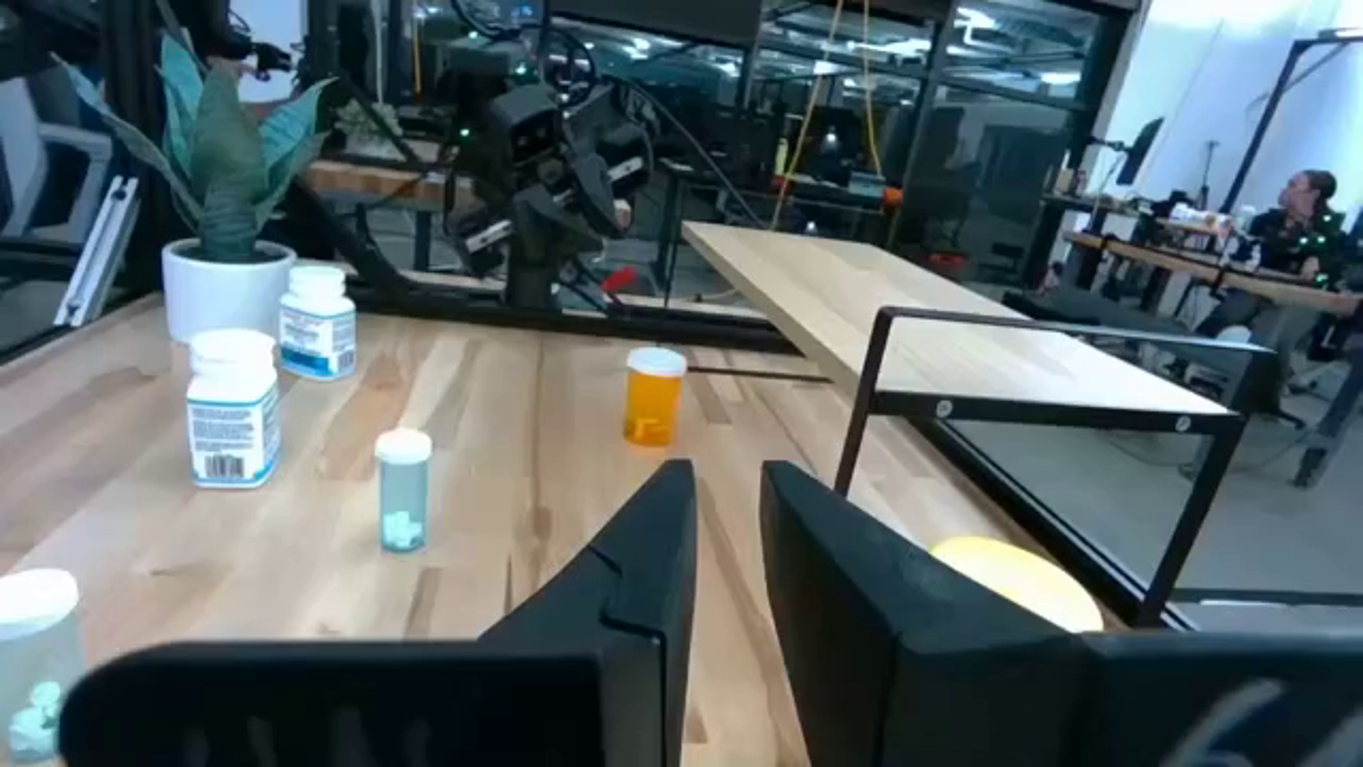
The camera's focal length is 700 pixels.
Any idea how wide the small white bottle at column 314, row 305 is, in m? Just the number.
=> 0.056
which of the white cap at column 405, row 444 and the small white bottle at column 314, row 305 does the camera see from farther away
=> small white bottle
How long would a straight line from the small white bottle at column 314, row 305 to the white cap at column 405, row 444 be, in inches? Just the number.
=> 9.4
